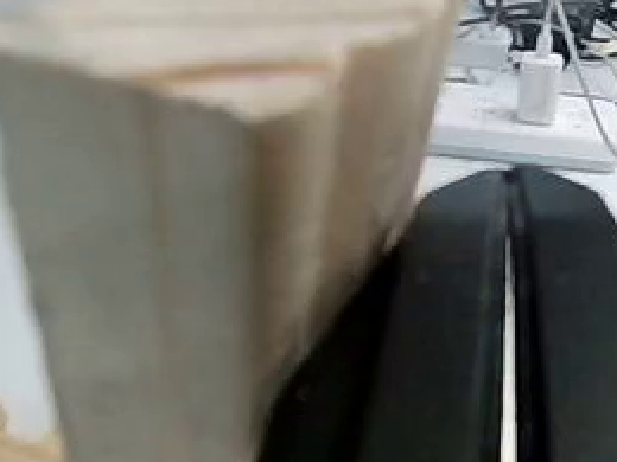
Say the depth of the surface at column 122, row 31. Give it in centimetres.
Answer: 6.9 centimetres.
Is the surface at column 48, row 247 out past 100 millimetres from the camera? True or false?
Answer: False.
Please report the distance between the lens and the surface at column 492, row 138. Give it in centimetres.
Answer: The surface at column 492, row 138 sits about 51.5 centimetres away.
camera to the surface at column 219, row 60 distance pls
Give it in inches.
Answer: It's 2.6 inches away.
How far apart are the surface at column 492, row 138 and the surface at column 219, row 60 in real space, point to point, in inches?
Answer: 18.7 inches
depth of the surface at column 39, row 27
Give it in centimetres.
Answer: The depth is 6.8 centimetres.
